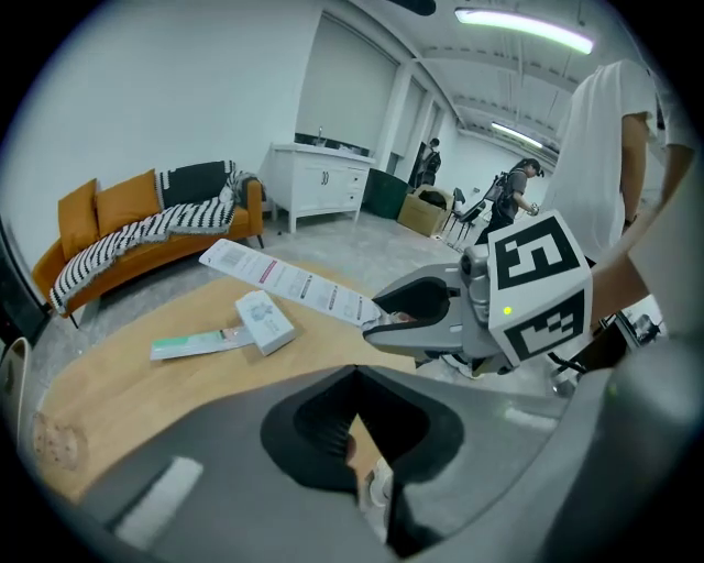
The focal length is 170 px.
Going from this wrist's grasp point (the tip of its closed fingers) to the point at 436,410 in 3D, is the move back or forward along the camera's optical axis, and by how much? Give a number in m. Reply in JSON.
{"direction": "back", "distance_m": 0.056}

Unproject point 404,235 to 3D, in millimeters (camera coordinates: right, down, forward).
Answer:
(646, -666, 2130)

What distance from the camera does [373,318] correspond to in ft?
0.59

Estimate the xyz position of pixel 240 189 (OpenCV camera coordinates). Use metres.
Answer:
(-0.785, -0.654, 0.909)

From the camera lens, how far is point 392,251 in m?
1.69

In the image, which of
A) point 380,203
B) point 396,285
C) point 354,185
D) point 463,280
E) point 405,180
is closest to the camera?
point 463,280

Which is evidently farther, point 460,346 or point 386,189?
point 386,189

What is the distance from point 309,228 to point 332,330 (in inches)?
63.98

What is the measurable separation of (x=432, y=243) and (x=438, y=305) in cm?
230.3

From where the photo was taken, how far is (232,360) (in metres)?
0.24

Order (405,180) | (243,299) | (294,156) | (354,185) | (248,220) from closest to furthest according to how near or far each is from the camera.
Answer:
(243,299)
(248,220)
(294,156)
(354,185)
(405,180)

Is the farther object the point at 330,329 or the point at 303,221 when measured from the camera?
the point at 303,221

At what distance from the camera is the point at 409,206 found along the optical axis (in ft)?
7.41

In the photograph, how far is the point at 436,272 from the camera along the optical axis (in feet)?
0.58

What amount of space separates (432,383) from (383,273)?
1304 mm

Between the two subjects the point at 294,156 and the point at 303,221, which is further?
the point at 303,221

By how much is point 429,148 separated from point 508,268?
13.892 ft

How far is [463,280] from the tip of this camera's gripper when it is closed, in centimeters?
11.3

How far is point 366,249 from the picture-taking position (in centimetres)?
161.1

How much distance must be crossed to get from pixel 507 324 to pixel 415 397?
6.1 centimetres

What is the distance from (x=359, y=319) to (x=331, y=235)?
5.326 feet

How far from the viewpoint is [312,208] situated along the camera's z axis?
5.140ft

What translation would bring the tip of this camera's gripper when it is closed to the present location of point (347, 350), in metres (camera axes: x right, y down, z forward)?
(-0.025, 0.071, 0.199)

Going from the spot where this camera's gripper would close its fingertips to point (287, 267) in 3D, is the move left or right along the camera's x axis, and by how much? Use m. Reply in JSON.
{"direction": "left", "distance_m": 0.079}

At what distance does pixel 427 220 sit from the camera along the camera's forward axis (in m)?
2.20

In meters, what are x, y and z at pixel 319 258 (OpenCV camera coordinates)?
(-0.293, -0.216, 1.320)

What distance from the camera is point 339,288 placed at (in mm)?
179
